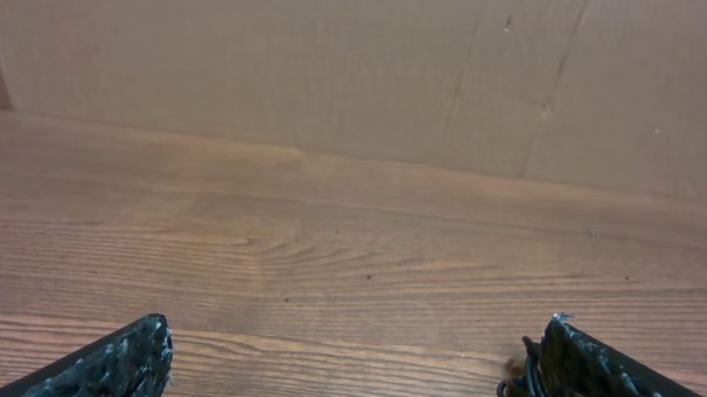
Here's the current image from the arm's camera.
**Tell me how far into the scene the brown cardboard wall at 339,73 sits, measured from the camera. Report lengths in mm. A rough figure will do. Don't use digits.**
five hundred sixty-three millimetres

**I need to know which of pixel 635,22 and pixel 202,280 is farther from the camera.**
pixel 635,22

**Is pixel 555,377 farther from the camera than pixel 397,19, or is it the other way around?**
pixel 397,19

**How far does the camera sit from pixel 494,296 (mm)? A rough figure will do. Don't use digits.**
three hundred sixty-six millimetres

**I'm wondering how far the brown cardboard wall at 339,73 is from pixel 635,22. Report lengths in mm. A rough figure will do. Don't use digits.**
four hundred twenty-four millimetres

